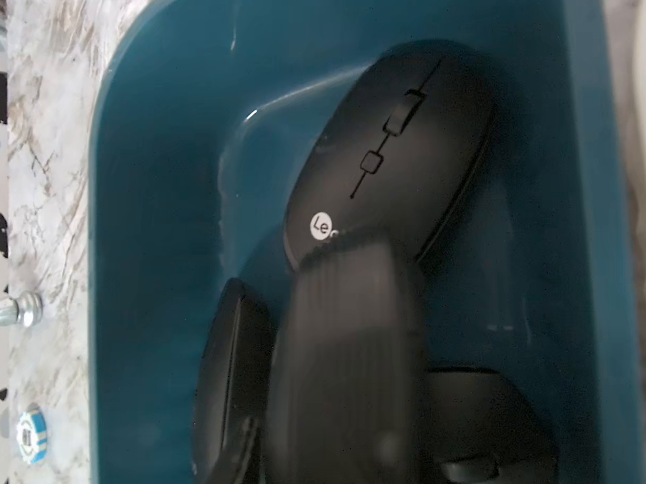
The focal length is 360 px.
- tool tip to the teal bin @ column 240, row 59 along axis: 9.0 centimetres
- jaw tips to the black mouse @ column 391, row 163 forward along the approach axis: 5.2 centimetres
- L/R of the teal bin @ column 240, row 59 w.r.t. gripper: Left
